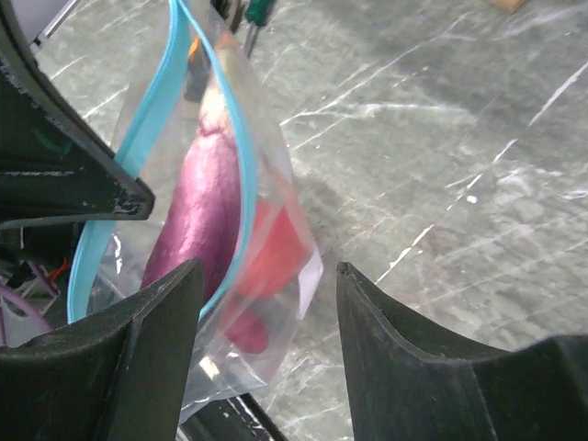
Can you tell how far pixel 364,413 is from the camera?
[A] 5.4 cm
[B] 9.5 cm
B

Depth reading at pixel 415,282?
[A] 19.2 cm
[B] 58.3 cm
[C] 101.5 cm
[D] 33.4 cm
D

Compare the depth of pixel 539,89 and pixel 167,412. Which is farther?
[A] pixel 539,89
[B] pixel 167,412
A

